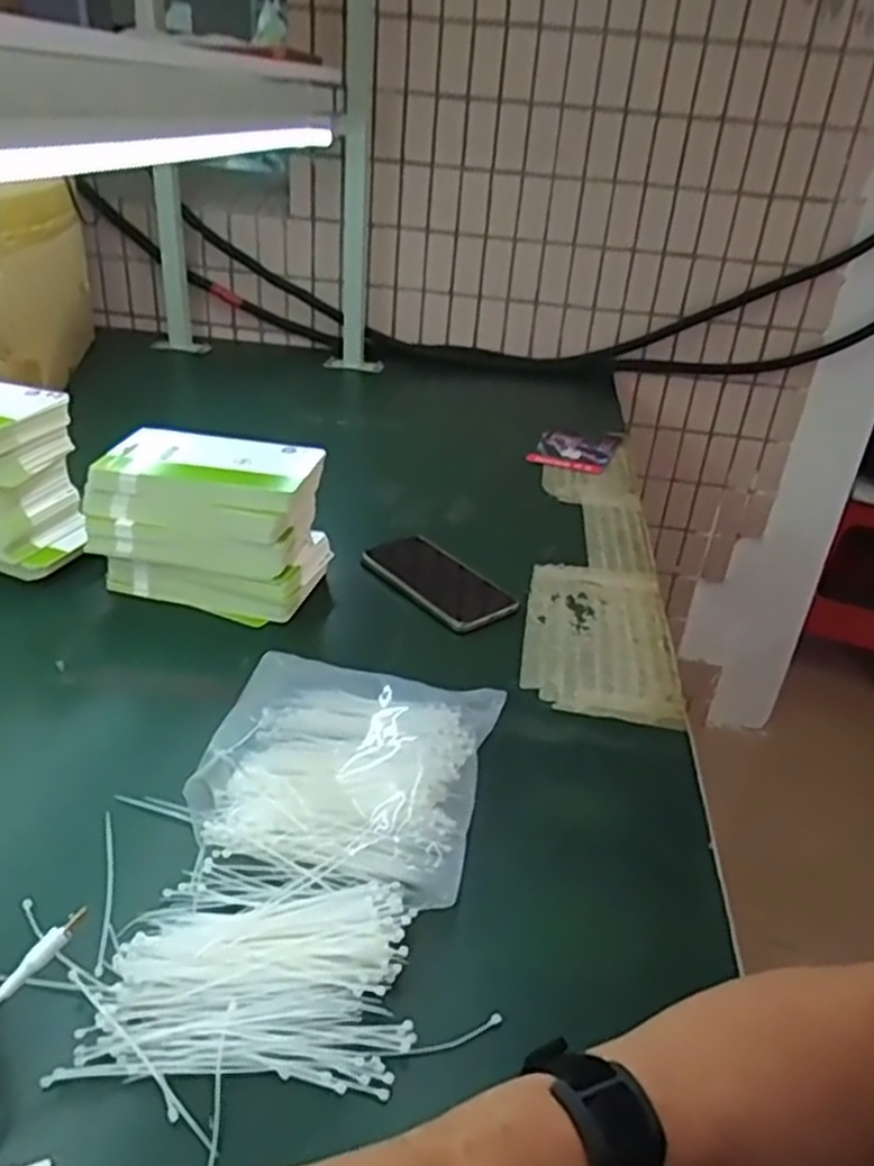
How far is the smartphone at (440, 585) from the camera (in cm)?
79.1
